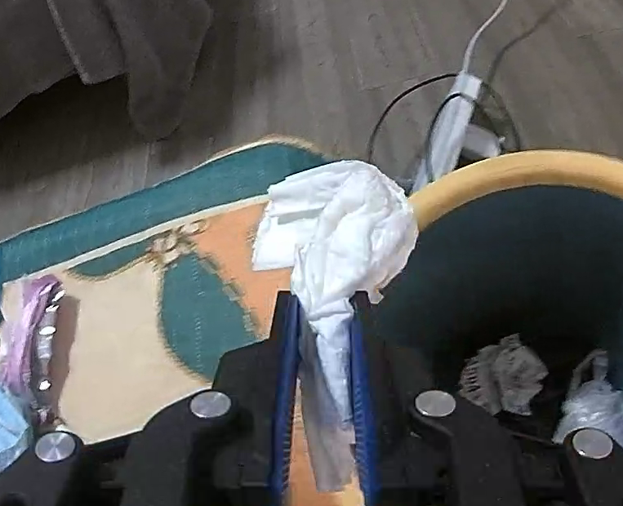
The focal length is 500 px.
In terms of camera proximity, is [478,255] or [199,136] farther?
[199,136]

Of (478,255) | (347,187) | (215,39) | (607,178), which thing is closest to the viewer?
(347,187)

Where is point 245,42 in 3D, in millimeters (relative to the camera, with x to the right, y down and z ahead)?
(-125, -386, 866)

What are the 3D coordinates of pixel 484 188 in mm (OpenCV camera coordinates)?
(106, -38, 292)

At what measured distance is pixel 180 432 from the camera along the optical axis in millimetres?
75

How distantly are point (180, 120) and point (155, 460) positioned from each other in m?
0.810

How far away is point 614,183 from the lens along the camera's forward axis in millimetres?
264

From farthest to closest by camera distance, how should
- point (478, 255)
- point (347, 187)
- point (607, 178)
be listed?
1. point (478, 255)
2. point (607, 178)
3. point (347, 187)

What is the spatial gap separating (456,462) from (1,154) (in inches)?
45.97

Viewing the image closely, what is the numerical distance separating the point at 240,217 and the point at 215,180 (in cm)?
4.3

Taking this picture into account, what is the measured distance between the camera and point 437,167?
0.530 m

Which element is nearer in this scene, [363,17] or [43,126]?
[363,17]

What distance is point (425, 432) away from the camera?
0.077m

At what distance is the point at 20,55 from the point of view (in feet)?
2.211

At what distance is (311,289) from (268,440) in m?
0.062

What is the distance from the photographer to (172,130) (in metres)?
0.803

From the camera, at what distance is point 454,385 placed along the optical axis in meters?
0.423

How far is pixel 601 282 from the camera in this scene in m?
0.337

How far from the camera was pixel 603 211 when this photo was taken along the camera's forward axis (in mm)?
281

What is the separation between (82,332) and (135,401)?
82mm

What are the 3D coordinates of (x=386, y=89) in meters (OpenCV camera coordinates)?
(0.111, -0.240, 0.707)

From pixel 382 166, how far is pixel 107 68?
0.435 meters
